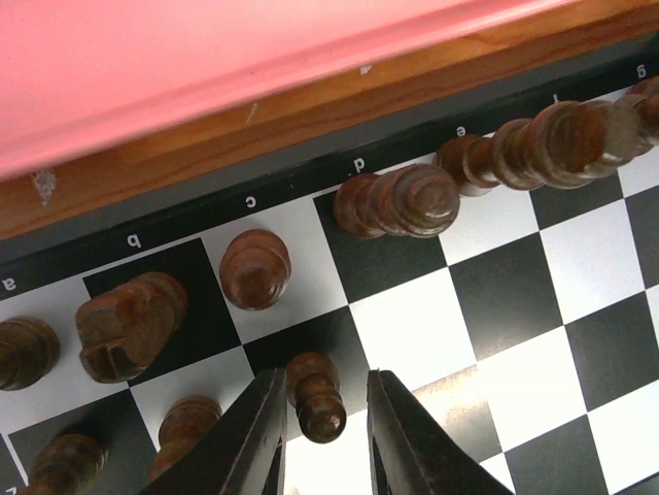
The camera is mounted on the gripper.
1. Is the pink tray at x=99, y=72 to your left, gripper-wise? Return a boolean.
True
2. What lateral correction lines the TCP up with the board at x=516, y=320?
Right 2.3 inches
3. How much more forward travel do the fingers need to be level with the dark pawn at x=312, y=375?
Around 0.3 inches
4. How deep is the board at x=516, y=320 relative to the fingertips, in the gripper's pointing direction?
Around 1.2 inches
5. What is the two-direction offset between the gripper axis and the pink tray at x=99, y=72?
Left 2.5 inches and up 2.7 inches
